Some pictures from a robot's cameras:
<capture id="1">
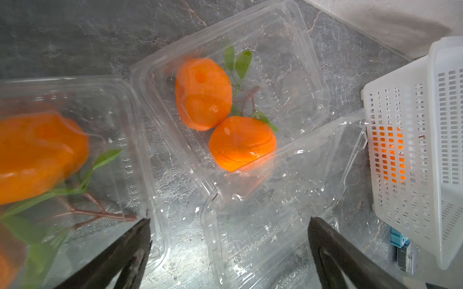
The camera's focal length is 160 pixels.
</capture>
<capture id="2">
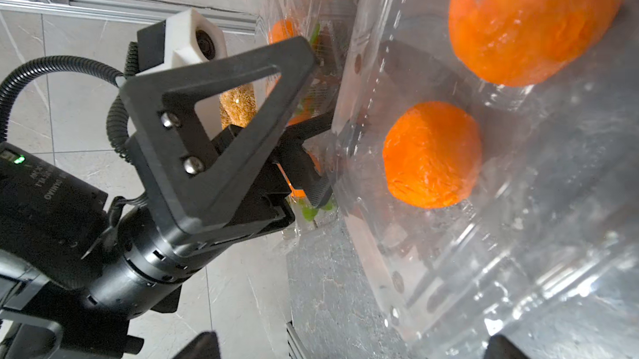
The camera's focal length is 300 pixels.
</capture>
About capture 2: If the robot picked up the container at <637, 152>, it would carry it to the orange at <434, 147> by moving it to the left in the frame.
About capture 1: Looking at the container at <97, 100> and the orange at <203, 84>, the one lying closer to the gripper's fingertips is the orange.
